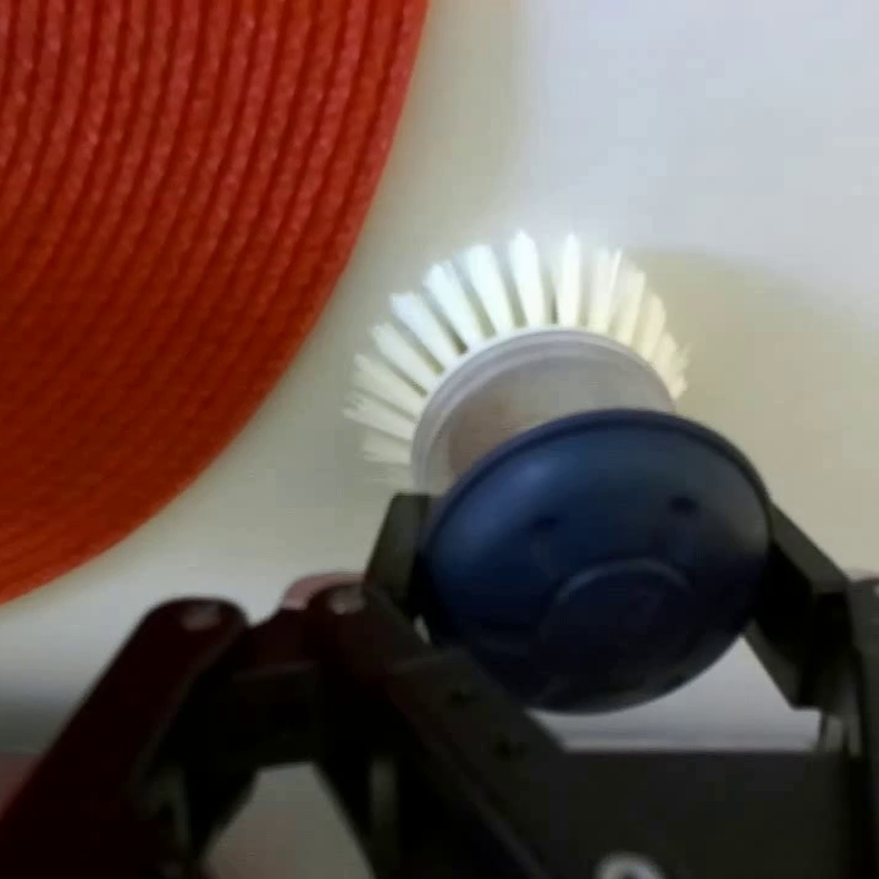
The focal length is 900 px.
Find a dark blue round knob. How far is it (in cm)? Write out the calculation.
Location: (593, 547)
Opposite edges: (420, 560), (764, 560)
Apparent size = 764 − 420 = 344 px
Actual size ≈ 5.3 cm
Distance from the camera = focal length × actual size ÷ apparent size = 900 × 5.3 ÷ 344 = 13.9 cm
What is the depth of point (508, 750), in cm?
8.7
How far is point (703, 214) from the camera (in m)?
0.18
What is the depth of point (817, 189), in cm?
18.3
